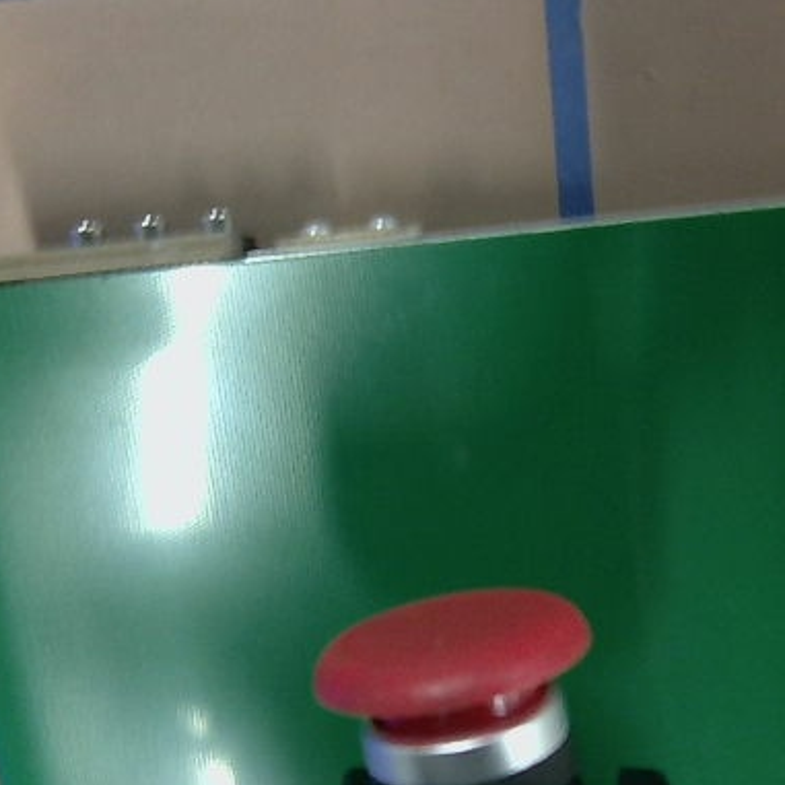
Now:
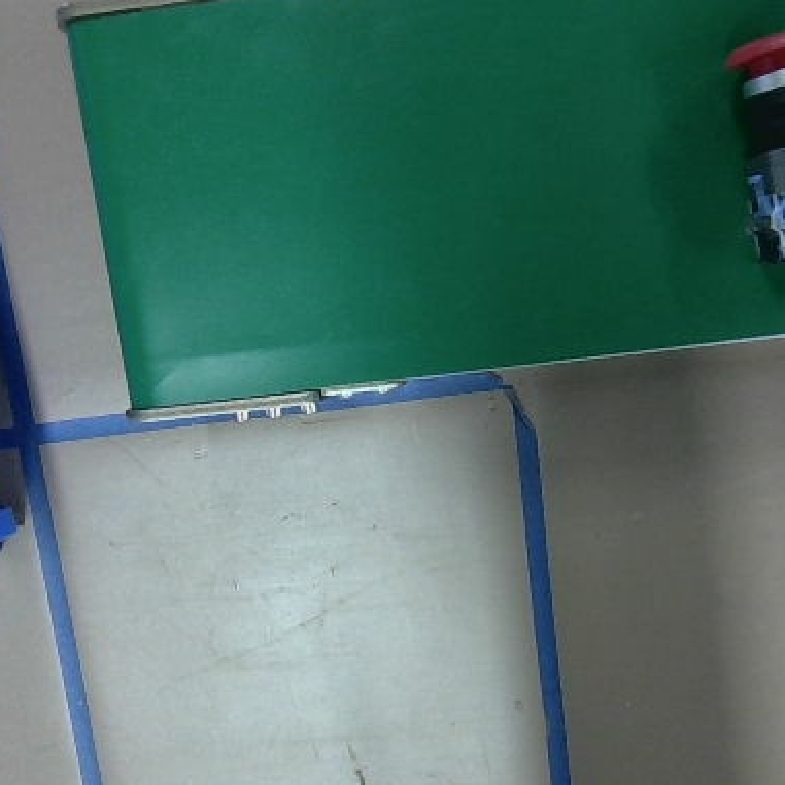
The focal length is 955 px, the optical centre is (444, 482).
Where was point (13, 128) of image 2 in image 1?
out of view
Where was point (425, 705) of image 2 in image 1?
out of view
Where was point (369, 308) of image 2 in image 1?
hidden
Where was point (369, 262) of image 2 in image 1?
hidden
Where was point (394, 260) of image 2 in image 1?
hidden
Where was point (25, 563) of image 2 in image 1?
out of view
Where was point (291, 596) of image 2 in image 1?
out of view
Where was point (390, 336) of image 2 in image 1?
out of view
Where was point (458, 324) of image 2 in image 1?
hidden
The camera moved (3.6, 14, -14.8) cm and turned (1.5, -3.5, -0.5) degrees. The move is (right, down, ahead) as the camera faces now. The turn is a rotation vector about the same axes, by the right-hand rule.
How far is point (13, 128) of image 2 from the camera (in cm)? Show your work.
Same point in image 1: out of view, so can't triangulate
Depth: about 43.4 cm
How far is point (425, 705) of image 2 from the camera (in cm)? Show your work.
Same point in image 1: out of view, so can't triangulate
Depth: about 48.0 cm
